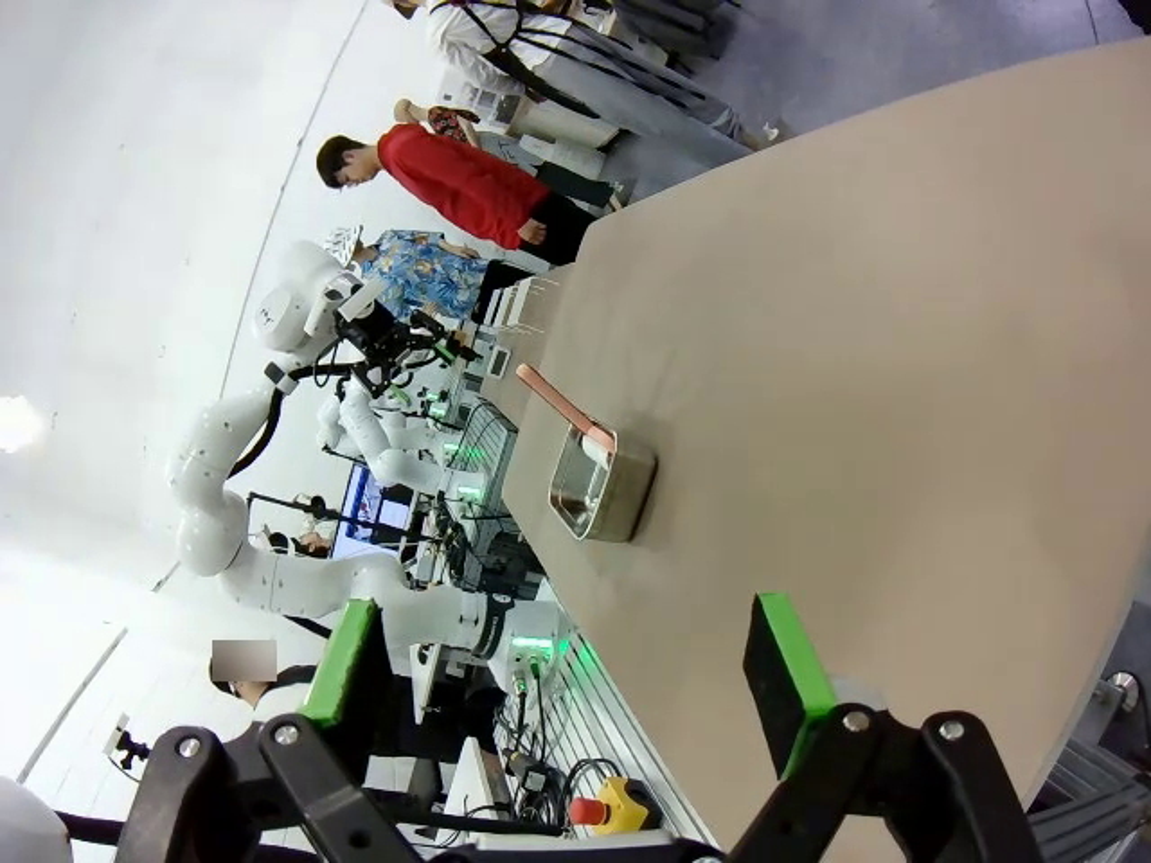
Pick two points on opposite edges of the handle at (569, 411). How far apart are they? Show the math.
Physical span ~ 14.6 cm
Edge pixels: (518, 366), (614, 450)
Span in pixels = sqrt((614 - 518)**2 + (450 - 366)**2) = 128 px
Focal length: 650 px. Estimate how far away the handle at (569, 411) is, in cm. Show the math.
Depth = focal length * physical span / span in pixels = 650 * 14.6 / 128 = 74.1 cm
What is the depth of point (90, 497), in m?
3.942
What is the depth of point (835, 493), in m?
0.430
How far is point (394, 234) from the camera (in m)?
3.261
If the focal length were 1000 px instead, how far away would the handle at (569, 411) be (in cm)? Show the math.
Depth = focal length * physical span / span in pixels = 1000 * 14.6 / 128 = 114.1 cm
